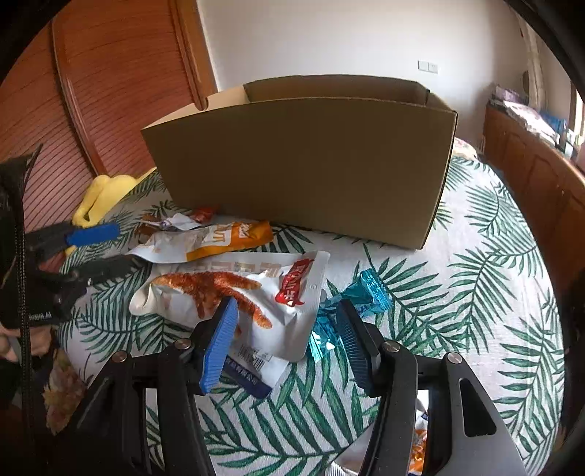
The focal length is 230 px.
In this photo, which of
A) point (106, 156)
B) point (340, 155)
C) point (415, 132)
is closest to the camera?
point (415, 132)

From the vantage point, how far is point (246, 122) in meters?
0.149

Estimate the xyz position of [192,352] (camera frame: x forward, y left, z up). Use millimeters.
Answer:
(70, 34, -40)

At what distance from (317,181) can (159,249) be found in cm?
15.2

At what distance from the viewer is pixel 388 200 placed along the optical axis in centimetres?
15.3

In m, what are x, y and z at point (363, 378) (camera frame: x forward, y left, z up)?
(0.068, -0.028, -0.049)

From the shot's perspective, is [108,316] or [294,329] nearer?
[294,329]

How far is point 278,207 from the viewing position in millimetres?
207

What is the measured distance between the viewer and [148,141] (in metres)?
0.204

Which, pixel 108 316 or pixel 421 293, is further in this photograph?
pixel 108 316

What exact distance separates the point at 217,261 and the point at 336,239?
0.348 ft

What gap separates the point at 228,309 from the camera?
101mm

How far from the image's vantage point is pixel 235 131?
0.158 meters

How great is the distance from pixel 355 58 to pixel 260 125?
190.7cm

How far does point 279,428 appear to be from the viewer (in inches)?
3.94

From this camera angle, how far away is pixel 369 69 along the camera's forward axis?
133.6 cm

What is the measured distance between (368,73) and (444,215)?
1.854m

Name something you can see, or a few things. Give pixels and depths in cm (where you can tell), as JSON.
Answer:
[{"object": "blue wrapper", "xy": [366, 289], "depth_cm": 13.3}, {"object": "chicken-foot packet", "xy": [234, 293]}]
